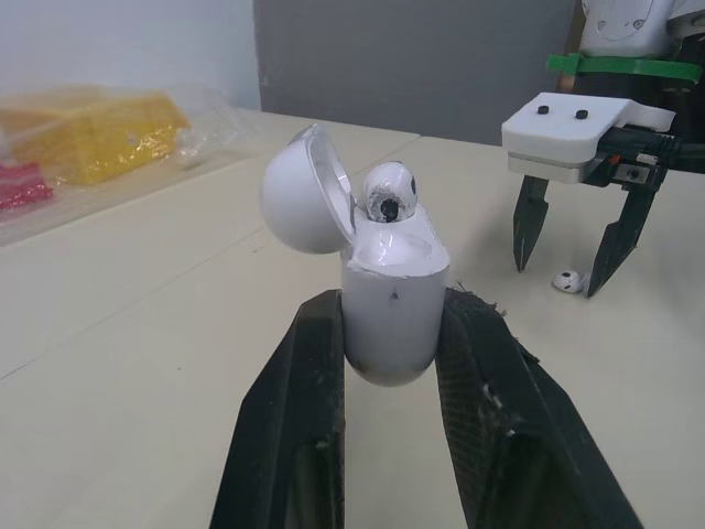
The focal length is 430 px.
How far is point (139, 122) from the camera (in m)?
0.510
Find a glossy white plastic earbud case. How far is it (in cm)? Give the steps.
Position in the image: (394, 259)
Opposite edges: (300, 134), (433, 356)
Size in the image = √((433 - 300)² + (356 - 134)²) = 259 px
Physical size ≈ 5.0 cm
Depth = focal length · physical size / size in the image = 430 · 5.0 / 259 = 8.3 cm
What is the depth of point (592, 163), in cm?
19.6
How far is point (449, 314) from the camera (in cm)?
8.1
